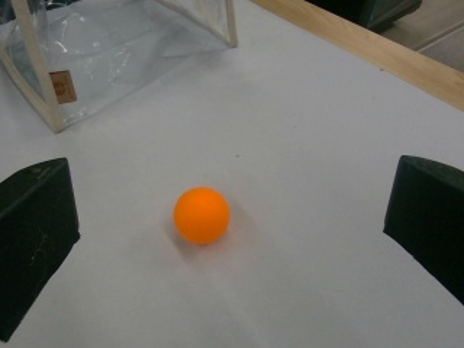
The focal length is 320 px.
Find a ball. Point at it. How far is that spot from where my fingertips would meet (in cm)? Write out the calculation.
Where the fingertips would meet: at (233, 192), depth ≈ 11.2 cm
Ball: at (202, 215), depth ≈ 20.9 cm
Forward = object depth - fingertip depth = 20.9 - 11.2 = 9.7 cm
Right of the fingertips ≈ -1.3 cm
Down from the fingertips ≈ 2.1 cm
Total distance = √(forward² + right² + down²) = √(9.7² + (-1.3)² + 2.1²) = 10.0 cm
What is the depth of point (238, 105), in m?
0.329
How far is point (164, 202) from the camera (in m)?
0.257
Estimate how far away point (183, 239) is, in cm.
23.5
